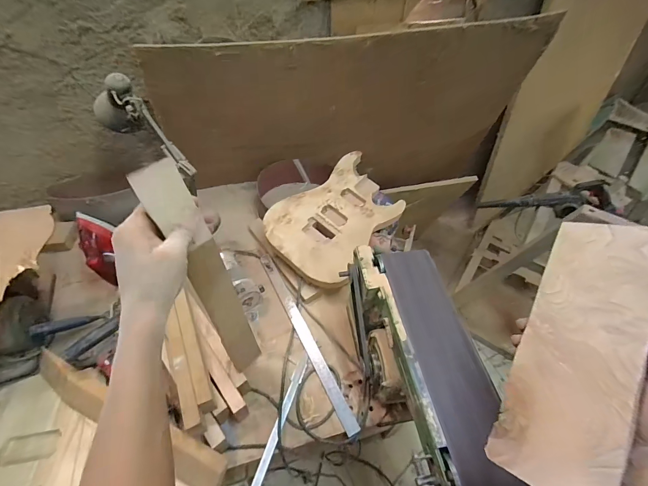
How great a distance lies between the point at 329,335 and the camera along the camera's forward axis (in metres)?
0.82

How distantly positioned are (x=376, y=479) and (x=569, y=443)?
1093 millimetres

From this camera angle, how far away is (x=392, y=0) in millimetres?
1080

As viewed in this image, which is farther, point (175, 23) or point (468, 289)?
point (468, 289)

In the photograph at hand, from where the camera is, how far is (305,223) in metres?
0.89

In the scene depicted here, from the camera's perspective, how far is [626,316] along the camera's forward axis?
31.7 cm

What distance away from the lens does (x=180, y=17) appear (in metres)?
0.90

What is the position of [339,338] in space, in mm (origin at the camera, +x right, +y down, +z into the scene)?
(40, 246, 824)

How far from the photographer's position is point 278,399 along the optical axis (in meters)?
0.72

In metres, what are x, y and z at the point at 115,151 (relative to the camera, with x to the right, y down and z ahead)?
(-0.724, -0.319, 1.110)

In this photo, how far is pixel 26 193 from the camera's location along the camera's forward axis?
3.545 ft

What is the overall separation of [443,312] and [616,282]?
26.3 centimetres

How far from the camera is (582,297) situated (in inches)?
13.92

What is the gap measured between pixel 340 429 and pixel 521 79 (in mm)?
1347

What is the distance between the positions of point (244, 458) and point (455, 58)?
48.69 inches

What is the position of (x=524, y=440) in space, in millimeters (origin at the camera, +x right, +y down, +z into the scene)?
(208, 204, 331)

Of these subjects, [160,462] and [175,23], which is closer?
[160,462]

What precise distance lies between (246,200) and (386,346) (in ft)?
2.35

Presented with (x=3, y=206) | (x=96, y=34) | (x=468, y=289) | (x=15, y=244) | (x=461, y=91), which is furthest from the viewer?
(x=468, y=289)

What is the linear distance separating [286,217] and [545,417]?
69.2 cm

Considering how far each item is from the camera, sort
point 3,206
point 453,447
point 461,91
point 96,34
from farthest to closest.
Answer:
point 461,91 → point 3,206 → point 96,34 → point 453,447

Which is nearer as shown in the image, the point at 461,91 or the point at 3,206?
the point at 3,206

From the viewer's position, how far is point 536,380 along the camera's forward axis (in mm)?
352
